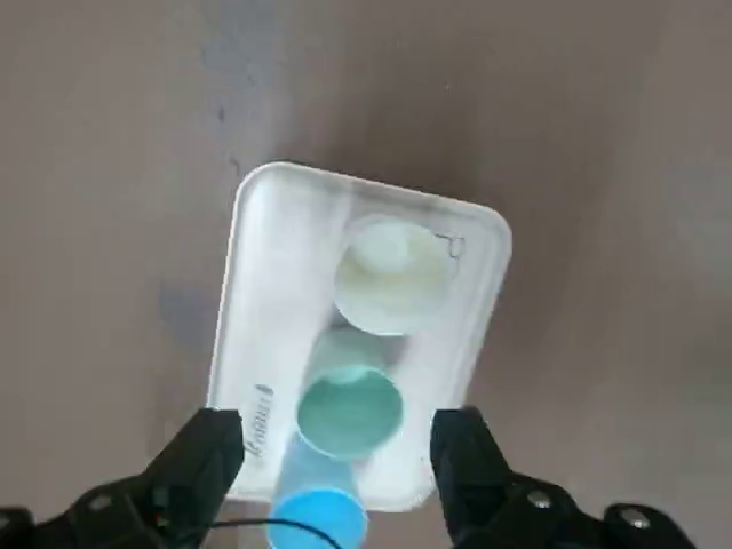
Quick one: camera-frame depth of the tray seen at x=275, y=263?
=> 0.350 m.
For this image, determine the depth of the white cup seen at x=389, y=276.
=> About 0.342 m.
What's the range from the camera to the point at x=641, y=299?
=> The depth is 0.403 m.
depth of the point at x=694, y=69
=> 0.343 m, roughly.
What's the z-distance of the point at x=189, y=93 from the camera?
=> It's 0.306 m away.
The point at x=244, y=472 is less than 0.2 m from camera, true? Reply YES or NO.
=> NO
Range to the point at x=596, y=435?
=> Close to 0.448 m.
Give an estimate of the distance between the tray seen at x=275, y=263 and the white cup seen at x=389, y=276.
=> Just about 0.091 m.
